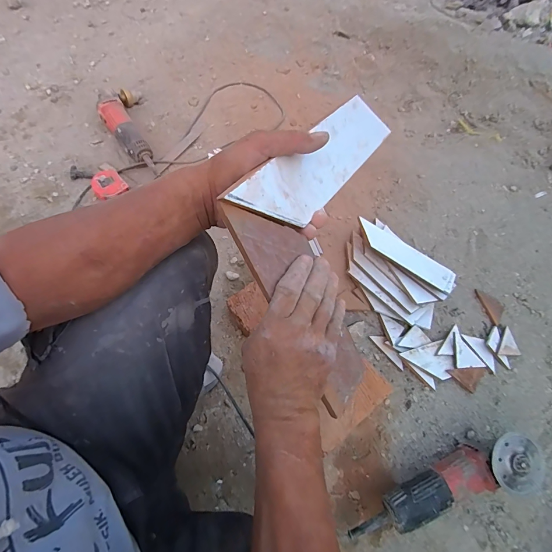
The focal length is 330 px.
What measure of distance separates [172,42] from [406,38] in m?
0.817

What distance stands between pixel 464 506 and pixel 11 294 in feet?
2.431

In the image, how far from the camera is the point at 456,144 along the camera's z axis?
1018 millimetres

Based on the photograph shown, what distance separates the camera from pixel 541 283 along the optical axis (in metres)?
0.781

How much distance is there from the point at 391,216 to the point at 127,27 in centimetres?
112.1

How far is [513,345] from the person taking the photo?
27.75 inches

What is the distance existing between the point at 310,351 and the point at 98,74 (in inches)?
46.16

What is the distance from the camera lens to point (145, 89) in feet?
3.337

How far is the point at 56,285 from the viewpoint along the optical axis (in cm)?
27.5

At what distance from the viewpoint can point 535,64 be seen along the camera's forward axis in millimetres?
1145

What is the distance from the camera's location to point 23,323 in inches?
10.99

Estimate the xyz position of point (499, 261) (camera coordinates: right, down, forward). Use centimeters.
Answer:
(55.2, -3.7, 80.9)

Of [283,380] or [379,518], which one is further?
[379,518]

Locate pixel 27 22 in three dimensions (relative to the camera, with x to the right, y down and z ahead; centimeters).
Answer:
(-86.5, -88.2, 113.7)

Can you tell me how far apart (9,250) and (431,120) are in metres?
1.177

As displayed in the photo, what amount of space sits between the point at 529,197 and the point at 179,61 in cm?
113.9

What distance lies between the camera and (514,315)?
2.452 feet

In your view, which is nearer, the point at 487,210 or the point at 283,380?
the point at 283,380

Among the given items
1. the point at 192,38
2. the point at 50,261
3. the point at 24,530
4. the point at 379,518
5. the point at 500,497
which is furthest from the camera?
the point at 192,38

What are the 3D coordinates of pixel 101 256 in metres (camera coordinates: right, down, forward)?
(-0.149, -0.017, 0.279)

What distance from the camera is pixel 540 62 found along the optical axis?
1.159 m

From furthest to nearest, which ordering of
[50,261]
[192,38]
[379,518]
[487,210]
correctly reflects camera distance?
[192,38] > [487,210] > [379,518] > [50,261]

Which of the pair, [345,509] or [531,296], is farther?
[531,296]
